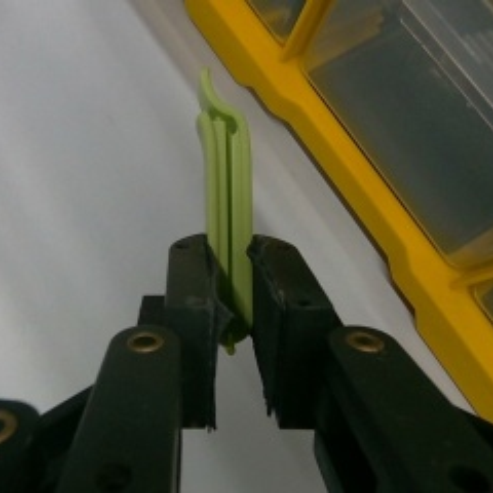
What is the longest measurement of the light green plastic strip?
4.2 cm
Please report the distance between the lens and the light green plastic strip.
8.6 cm
